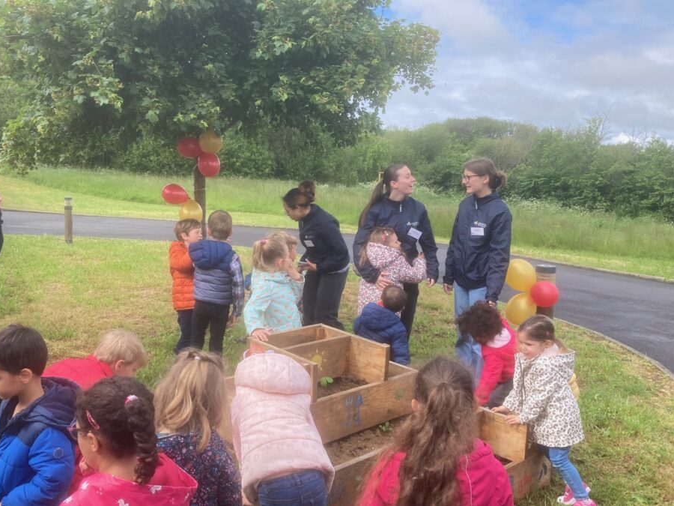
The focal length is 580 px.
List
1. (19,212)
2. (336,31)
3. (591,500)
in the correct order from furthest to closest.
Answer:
1. (19,212)
2. (336,31)
3. (591,500)

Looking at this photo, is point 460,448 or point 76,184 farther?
point 76,184

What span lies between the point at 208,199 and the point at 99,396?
83.0 ft

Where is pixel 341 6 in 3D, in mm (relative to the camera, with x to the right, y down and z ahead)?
(34, -2141, 5018)

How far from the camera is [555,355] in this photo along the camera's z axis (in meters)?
3.82

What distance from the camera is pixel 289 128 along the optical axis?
7227 millimetres

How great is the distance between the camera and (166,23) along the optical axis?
15.8ft

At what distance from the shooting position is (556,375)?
379cm

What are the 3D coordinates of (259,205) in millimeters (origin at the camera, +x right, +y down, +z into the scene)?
(-3440, -2090, 25441)

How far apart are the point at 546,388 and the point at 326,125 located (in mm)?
3721

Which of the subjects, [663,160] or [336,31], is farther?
[663,160]

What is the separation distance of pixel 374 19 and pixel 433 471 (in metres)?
4.75

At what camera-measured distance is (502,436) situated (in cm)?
401

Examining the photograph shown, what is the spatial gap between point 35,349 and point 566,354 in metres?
3.16

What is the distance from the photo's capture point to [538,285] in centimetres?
582

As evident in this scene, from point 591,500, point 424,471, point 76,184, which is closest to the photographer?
point 424,471

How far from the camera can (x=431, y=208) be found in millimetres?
22406

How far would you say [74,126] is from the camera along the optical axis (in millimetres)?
5235

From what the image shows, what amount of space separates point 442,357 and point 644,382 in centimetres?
518

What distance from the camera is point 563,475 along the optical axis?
3839mm

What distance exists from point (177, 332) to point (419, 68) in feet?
14.1

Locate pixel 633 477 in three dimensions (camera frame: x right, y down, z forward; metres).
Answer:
(2.20, 1.67, 4.39)

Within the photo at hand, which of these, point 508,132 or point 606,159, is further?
point 508,132
